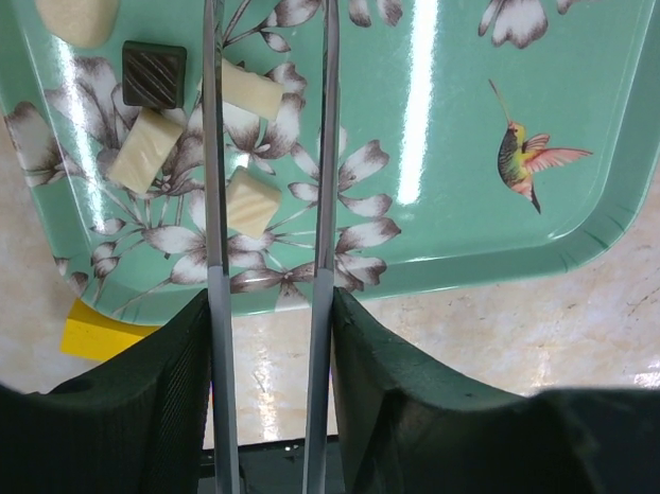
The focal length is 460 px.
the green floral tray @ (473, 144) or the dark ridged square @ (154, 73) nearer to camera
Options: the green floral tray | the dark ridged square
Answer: the dark ridged square
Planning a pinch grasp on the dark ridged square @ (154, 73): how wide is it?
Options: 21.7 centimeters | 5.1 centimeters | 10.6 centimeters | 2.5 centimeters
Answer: 2.5 centimeters
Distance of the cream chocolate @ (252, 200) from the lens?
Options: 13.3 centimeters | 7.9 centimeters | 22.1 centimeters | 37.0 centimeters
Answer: 22.1 centimeters
